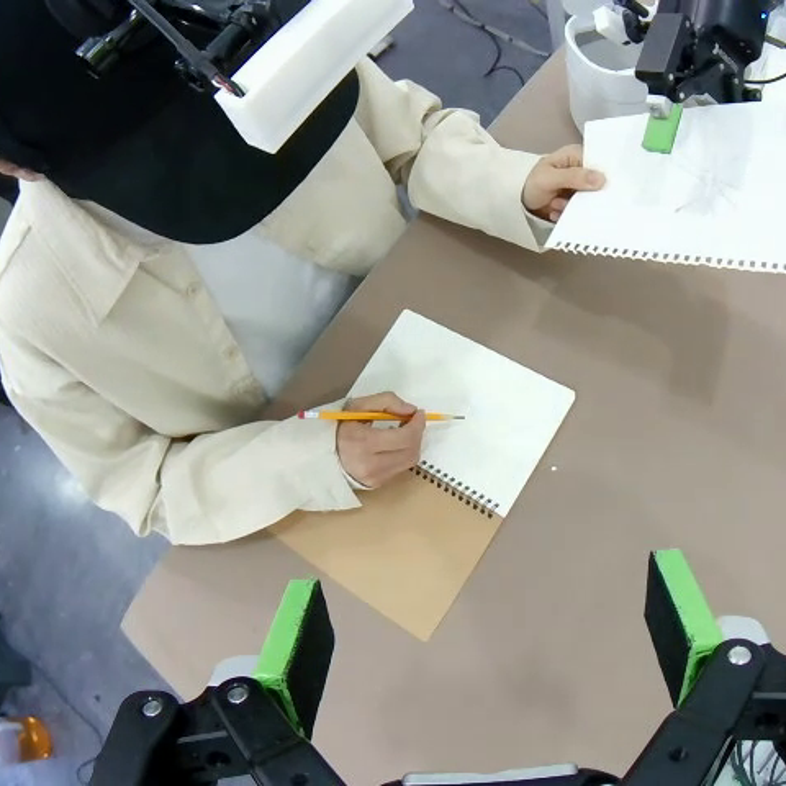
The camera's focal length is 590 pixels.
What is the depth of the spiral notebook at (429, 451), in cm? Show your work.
Real size ≈ 27.9 cm
Endpoints: (348, 588), (490, 350)
Size in pixels = √((490 - 348)² + (588 - 350)²) = 277 px
Depth = focal length × real size / size in pixels = 590 × 27.9 / 277 = 59.4 cm
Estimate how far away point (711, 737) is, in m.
0.072
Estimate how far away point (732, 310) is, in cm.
56.2
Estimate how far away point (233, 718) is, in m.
0.091
